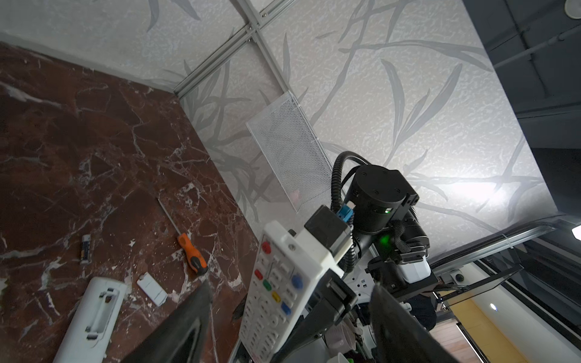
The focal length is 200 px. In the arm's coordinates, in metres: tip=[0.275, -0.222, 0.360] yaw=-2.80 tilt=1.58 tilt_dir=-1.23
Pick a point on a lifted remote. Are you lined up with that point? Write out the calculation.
Lifted remote: at (276, 298)
Spot straight below the gripper: below the picture
Error right in the picture ≈ 0.039 m
Error up in the picture ≈ 0.037 m
Picture right, in the arm's axes = (cos(yaw), sin(yaw)) = (cos(-2.80), sin(-2.80)) = (-0.942, -0.335)
Picture up, in the arm's axes = (-sin(yaw), cos(yaw)) = (0.335, -0.942)
Move = error right * picture right + error up * picture up = 0.039 * (-0.942, -0.335) + 0.037 * (0.335, -0.942) = (-0.024, -0.048) m
Target = tip + move = (0.275, -0.222) + (-0.024, -0.048) = (0.251, -0.270) m
Length of the move = sqrt((-0.024)^2 + (-0.048)^2) = 0.054 m
Lined up (within 0.02 m)? 0.054 >= 0.02, so no
